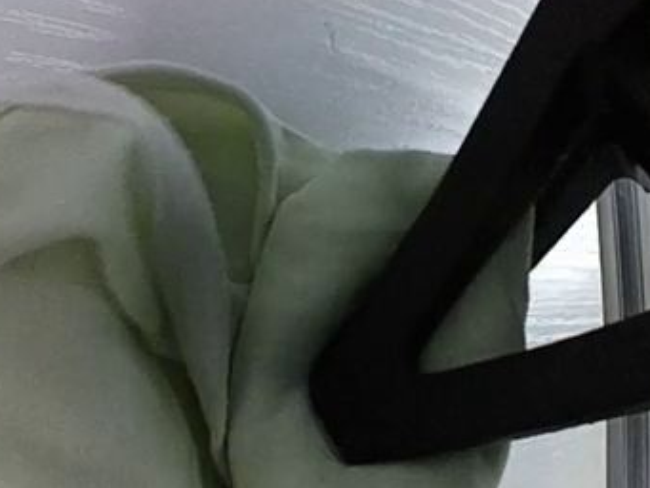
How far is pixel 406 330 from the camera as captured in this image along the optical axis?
0.088m

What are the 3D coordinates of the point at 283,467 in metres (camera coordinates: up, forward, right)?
(-0.032, 0.089, -0.006)

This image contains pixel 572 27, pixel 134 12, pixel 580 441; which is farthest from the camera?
pixel 580 441

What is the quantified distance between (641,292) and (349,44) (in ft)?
0.452

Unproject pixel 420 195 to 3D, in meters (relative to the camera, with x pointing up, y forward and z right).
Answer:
(0.008, 0.101, 0.015)

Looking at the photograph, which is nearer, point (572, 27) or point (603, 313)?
point (572, 27)

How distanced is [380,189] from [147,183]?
35 millimetres

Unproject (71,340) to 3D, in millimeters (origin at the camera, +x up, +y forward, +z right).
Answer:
(-13, 87, -36)

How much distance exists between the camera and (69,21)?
9.1 centimetres

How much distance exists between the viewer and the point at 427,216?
0.293 ft

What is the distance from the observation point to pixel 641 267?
203 millimetres

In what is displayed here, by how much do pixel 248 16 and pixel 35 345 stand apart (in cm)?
6.7

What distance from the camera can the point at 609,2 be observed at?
0.074 metres

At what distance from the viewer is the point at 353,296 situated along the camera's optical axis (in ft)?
0.315

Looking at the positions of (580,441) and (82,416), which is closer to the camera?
(82,416)

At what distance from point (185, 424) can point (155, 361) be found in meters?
0.011

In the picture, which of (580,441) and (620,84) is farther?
(580,441)

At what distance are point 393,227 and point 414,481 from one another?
0.038 m

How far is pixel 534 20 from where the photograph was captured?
81 mm

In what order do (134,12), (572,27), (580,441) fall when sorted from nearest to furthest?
(572,27), (134,12), (580,441)

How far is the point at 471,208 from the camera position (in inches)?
3.41

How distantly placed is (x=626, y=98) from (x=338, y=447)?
0.208 feet

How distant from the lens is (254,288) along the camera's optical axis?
0.099 meters
